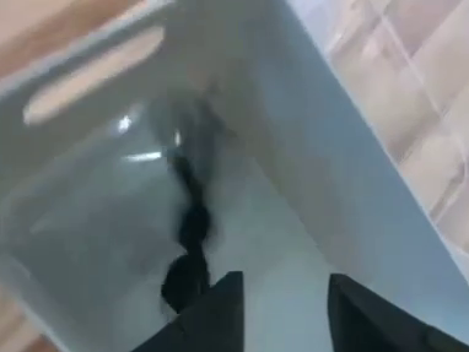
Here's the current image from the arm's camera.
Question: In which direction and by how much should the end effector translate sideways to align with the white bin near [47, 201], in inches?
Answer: left: 4.0 inches

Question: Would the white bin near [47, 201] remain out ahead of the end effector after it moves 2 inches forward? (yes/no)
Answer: yes

